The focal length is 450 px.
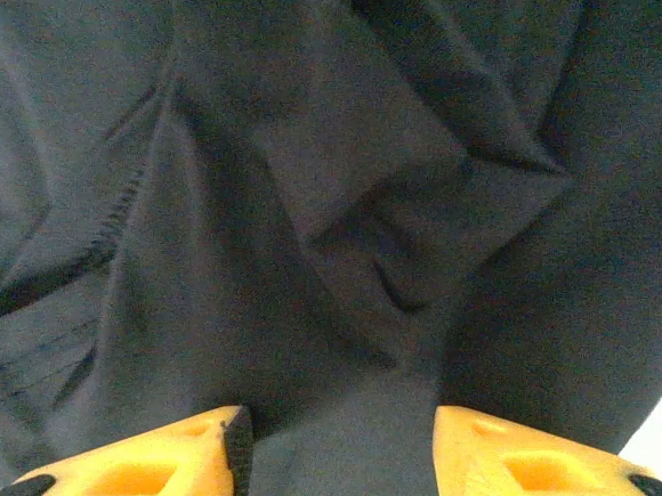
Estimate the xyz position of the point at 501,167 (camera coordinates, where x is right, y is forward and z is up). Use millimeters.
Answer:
(31, 82, 15)

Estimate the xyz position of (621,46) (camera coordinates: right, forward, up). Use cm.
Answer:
(5.0, 7.7, 3.5)

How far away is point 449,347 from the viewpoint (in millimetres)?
93

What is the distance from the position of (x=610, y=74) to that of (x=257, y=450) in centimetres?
10.8

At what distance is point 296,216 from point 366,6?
0.130ft

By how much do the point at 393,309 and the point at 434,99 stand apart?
41 mm

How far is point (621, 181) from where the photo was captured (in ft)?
0.265

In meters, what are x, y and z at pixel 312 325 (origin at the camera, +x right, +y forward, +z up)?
(-0.004, 0.096, -0.017)

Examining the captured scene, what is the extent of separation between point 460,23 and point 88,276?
9.8 cm

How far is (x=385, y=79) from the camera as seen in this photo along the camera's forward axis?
80mm

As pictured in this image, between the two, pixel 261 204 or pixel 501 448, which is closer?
pixel 501 448

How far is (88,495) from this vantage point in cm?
6.0

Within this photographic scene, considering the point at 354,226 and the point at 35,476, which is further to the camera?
the point at 354,226

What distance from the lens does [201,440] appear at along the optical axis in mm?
74

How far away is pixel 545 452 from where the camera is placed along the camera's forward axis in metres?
0.069

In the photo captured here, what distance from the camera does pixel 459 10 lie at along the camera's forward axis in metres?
0.077

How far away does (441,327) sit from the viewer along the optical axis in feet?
0.302

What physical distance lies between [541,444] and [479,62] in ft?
0.213

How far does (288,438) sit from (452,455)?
0.139ft

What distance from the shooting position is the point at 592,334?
8.8cm
